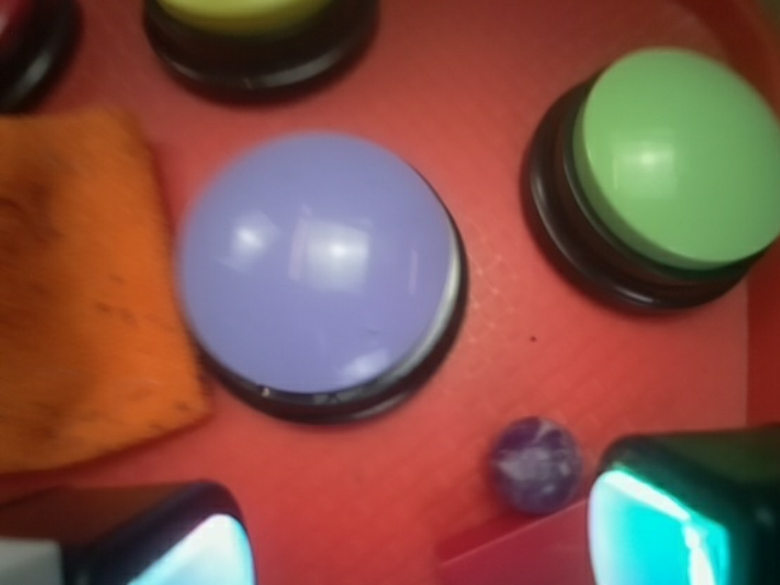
The purple button: how wide? -> ~6.9 cm
Would you mind estimating how wide the purple ball at (536,456) is? -> ~2.4 cm
